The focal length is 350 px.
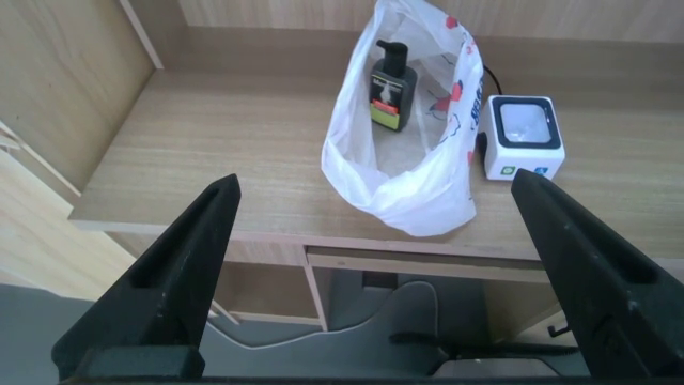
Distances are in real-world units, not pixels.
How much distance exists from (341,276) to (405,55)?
2.664 feet

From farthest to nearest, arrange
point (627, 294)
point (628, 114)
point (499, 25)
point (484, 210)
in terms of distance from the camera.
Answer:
point (499, 25), point (628, 114), point (484, 210), point (627, 294)

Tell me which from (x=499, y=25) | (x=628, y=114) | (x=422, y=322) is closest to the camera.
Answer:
(x=628, y=114)

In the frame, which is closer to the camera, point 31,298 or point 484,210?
point 484,210

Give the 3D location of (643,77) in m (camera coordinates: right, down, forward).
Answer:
(0.537, -0.212, 0.609)

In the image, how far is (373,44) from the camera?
48.4 cm

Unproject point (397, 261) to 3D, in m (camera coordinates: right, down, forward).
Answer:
(0.091, 0.092, 0.530)

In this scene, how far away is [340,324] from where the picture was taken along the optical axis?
1.048 m

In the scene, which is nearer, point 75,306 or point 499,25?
point 499,25

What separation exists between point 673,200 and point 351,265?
451 millimetres

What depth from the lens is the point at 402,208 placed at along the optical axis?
384mm

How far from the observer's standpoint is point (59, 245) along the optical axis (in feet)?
2.202

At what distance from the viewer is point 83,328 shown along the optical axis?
7.2 centimetres

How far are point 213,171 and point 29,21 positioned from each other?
10.55 inches

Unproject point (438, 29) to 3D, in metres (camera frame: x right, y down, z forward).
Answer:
(0.149, -0.245, 0.510)

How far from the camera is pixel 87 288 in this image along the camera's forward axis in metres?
0.912

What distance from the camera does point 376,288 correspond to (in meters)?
1.104

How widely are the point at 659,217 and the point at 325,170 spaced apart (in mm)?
441

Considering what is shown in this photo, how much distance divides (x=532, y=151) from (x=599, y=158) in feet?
0.477

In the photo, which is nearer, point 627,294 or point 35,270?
point 627,294

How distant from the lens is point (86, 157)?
526 millimetres

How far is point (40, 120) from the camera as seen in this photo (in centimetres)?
45.2

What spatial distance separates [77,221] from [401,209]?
425mm
